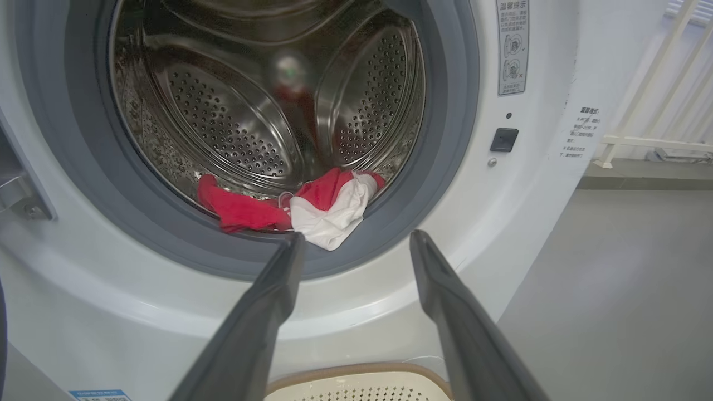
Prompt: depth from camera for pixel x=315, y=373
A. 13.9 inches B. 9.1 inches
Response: A. 13.9 inches

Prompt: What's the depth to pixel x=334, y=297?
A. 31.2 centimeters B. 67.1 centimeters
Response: A. 31.2 centimeters

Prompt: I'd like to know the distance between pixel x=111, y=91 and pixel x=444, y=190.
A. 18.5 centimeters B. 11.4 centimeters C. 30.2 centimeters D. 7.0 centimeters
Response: C. 30.2 centimeters

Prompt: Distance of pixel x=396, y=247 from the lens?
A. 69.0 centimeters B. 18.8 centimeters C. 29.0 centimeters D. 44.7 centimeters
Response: C. 29.0 centimeters

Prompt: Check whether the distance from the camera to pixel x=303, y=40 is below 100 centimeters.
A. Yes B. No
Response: A. Yes

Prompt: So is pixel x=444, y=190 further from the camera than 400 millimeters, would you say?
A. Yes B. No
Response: B. No

